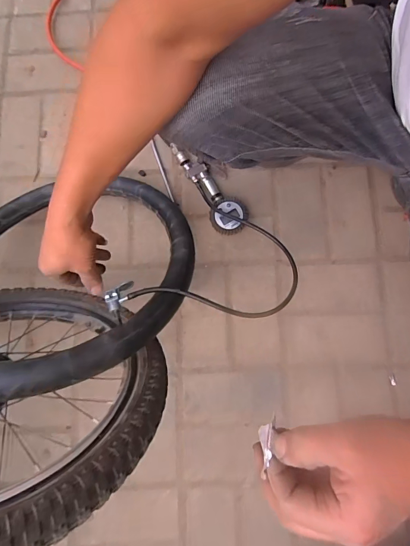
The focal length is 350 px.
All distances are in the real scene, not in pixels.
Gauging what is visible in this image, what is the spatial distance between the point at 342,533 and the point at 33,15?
101.1 cm

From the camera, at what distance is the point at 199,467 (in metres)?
0.701

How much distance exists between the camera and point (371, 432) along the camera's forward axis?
0.821 ft

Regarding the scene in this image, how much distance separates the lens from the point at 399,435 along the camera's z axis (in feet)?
0.816

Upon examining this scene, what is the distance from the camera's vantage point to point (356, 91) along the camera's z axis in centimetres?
35.1

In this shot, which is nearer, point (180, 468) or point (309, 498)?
point (309, 498)

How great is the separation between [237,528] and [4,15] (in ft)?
3.837

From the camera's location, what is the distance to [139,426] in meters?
0.421

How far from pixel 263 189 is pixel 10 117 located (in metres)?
0.573

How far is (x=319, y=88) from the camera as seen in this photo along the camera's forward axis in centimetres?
34.2

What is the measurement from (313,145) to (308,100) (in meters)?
0.055

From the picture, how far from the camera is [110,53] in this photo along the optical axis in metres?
0.255

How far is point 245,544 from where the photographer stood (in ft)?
2.267

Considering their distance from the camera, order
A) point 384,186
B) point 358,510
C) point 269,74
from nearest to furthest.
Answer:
point 358,510 → point 269,74 → point 384,186

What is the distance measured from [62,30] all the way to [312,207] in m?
0.689

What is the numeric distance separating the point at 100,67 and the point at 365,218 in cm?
59.0

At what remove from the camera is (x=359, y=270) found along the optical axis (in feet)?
2.233

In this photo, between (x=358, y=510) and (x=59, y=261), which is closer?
(x=358, y=510)

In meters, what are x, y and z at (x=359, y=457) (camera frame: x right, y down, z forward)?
(0.100, 0.114, 0.241)

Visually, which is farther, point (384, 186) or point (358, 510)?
point (384, 186)

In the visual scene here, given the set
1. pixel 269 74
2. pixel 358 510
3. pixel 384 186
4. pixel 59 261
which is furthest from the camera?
pixel 384 186

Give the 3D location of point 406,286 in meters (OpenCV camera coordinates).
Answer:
(0.398, 0.019, 0.677)

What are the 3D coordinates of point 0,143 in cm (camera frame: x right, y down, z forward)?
(-44.4, -29.0, 73.7)
